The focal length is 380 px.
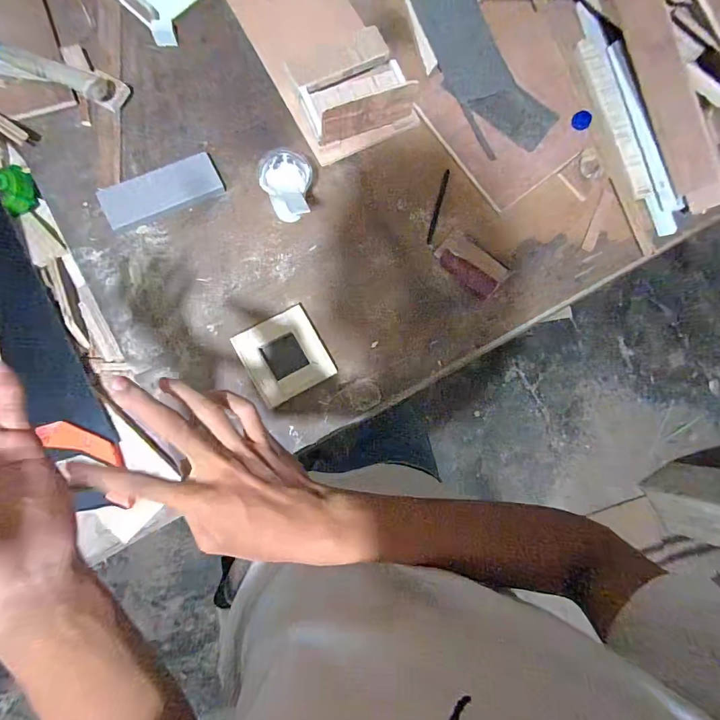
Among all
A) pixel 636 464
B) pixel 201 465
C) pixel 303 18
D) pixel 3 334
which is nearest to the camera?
pixel 201 465

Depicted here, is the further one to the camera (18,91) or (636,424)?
(636,424)

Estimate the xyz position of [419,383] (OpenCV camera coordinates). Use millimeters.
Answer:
(95, 37, 612)

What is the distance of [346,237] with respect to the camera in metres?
0.619

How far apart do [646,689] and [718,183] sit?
2.514ft

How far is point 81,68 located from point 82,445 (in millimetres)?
550

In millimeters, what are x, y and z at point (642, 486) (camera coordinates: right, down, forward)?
(1126, 503, 1523)

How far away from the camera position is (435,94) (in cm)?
63.5

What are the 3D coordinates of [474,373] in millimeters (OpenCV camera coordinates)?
(443, 54, 1484)

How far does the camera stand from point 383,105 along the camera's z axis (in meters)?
0.566

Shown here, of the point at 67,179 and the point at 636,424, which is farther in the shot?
the point at 636,424

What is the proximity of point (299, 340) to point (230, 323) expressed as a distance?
0.109 meters

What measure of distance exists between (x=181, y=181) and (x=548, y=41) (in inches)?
26.90

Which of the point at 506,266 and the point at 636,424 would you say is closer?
the point at 506,266

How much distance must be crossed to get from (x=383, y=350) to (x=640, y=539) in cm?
137.2

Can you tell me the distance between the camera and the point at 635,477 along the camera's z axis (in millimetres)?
1520

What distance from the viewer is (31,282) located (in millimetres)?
559

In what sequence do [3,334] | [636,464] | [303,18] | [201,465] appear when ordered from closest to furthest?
[201,465] → [3,334] → [303,18] → [636,464]

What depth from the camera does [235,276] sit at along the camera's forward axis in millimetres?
581

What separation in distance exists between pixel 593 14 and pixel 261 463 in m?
0.943

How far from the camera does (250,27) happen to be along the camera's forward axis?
2.048 ft

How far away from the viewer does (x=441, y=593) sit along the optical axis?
27.0cm

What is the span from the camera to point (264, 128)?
623mm
